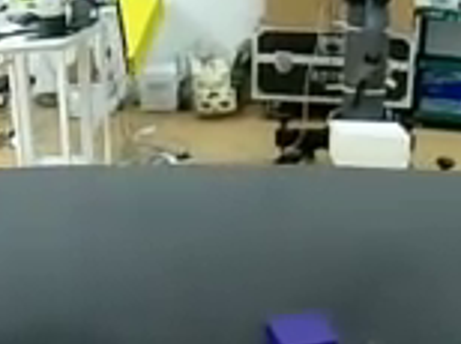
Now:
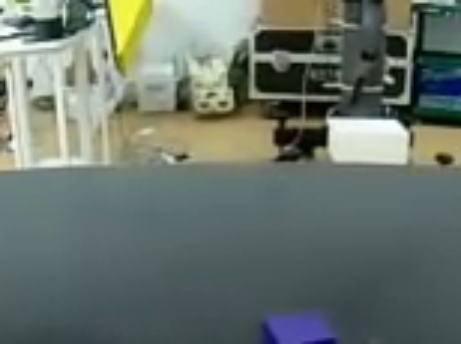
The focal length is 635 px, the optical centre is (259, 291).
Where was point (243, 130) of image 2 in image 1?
[245, 130]
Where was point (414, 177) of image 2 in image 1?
[414, 180]
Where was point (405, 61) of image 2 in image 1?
[407, 64]
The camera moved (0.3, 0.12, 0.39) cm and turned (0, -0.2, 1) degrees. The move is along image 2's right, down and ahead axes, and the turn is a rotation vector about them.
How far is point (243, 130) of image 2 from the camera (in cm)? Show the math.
Match in image 1: (245, 130)
Lens distortion: small
Without the rotation = (245, 130) rotated by (0, 0.2, -1) degrees = (244, 130)
Shift in x = 244 - 243 = 1 px, too small to triangulate
Estimated depth ≈ 356.1 cm
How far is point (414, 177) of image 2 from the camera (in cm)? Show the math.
Match in image 1: (414, 180)
Lens distortion: too large to triangulate
Estimated depth ≈ 61.8 cm
